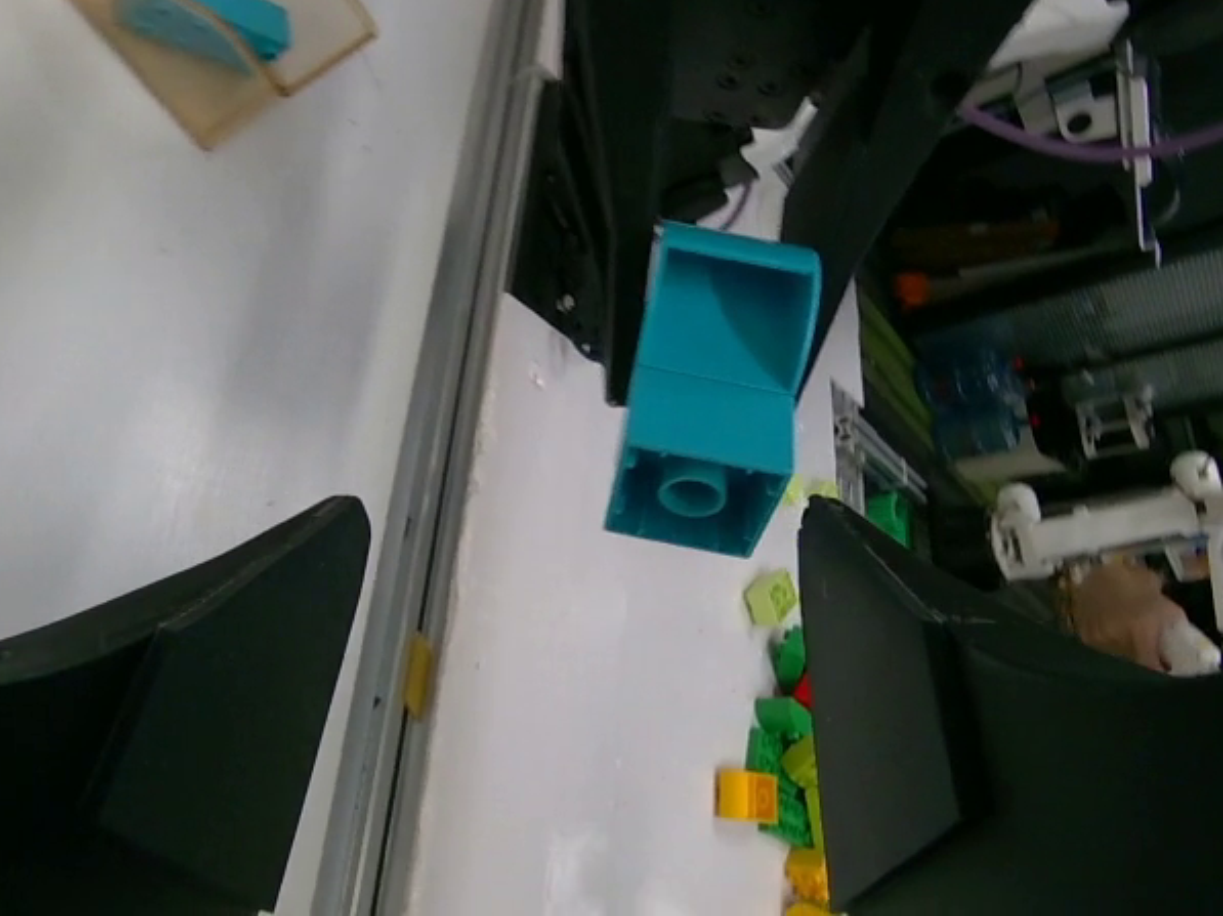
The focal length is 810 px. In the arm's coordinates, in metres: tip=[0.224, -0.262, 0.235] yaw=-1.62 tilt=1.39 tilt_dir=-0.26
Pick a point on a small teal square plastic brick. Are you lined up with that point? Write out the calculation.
Small teal square plastic brick: at (705, 464)
Going straight down, the gripper lands at: (97, 641)
Offset right in the picture ≈ 0.018 m
Offset up in the picture ≈ 0.012 m
Picture right, in the arm's axes = (cos(yaw), sin(yaw)) = (cos(-1.62), sin(-1.62)) = (-0.049, -0.999)
Picture up, in the arm's axes = (-sin(yaw), cos(yaw)) = (0.999, -0.049)
Move = offset right × picture right + offset up × picture up = 0.018 × (-0.049, -0.999) + 0.012 × (0.999, -0.049) = (0.011, -0.019) m
Target = tip + move = (0.224, -0.262) + (0.011, -0.019) = (0.235, -0.281) m
Distance to move = √(0.011² + (-0.019)²) = 0.022 m
Lined up (within 0.02 m)? 0.022 ≥ 0.02, so no
